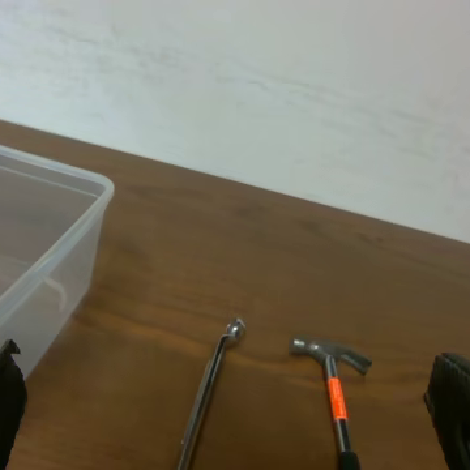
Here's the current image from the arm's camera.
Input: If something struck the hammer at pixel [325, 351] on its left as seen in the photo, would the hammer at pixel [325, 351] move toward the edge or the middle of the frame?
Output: the edge
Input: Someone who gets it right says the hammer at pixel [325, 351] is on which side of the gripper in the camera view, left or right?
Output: right
